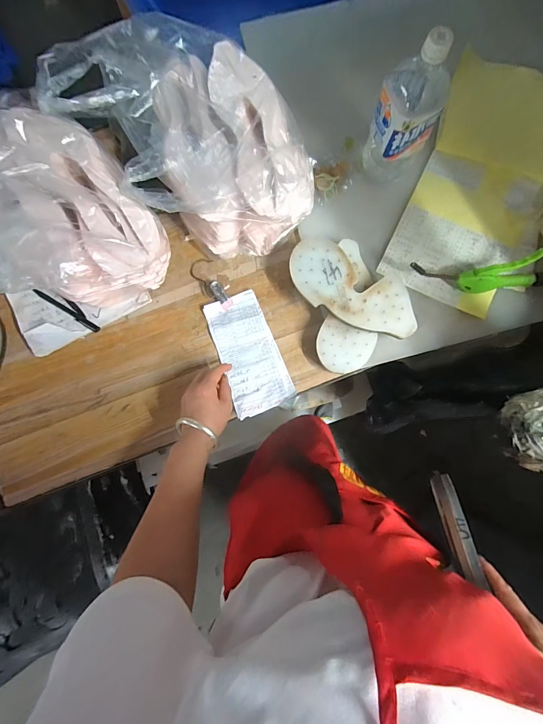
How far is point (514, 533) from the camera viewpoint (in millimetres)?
1174

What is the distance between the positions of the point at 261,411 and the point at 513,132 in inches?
25.18

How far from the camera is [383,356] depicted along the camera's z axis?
582 mm

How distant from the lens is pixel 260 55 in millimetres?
656

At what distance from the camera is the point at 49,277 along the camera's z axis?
45.3cm

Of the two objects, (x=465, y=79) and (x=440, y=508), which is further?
(x=465, y=79)

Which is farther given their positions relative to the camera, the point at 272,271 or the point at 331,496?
the point at 272,271

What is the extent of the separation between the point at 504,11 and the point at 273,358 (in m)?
0.76

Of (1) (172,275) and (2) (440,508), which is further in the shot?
(1) (172,275)

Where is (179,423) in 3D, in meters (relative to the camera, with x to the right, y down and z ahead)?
(-0.132, 0.088, 0.488)

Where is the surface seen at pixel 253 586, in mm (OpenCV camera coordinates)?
(-17, 212, 322)

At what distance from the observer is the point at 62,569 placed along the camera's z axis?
32.03 inches

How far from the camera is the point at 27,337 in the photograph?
557 millimetres

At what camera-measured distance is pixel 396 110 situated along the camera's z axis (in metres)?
0.46

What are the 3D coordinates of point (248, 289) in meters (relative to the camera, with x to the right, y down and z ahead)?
(-0.041, -0.129, 0.594)

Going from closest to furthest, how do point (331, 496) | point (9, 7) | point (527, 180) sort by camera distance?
point (331, 496) → point (527, 180) → point (9, 7)

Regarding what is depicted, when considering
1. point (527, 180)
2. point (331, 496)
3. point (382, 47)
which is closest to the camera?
point (331, 496)

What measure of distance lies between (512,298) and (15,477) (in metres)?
0.87

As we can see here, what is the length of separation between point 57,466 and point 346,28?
0.92 meters

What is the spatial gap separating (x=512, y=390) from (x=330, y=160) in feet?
1.56

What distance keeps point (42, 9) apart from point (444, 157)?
1908 mm

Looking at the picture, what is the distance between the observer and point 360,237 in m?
0.60

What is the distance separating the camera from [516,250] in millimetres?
579
